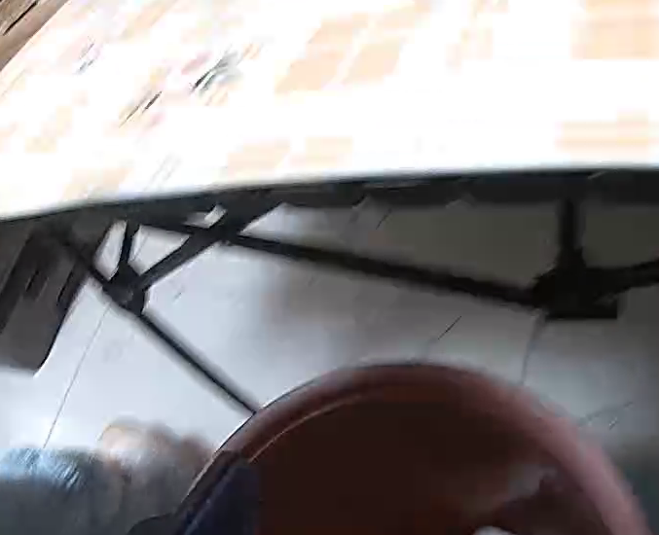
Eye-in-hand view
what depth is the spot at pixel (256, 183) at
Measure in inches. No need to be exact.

Its depth is about 7 inches.

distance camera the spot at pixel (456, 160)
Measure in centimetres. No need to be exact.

The depth is 14 centimetres.

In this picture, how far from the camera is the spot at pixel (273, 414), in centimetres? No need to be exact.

Around 33 centimetres.

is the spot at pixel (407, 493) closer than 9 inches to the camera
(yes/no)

No.

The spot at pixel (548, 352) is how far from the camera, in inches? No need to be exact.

Roughly 25 inches from the viewpoint.

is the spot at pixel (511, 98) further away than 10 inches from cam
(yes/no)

No.

